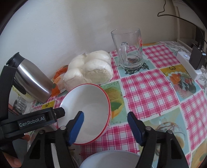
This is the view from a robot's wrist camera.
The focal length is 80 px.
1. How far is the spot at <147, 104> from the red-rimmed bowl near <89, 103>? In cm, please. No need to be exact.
13
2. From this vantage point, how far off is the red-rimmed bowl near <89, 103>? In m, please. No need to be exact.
0.18
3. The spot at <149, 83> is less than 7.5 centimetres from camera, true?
no
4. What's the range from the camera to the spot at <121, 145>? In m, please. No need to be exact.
0.12
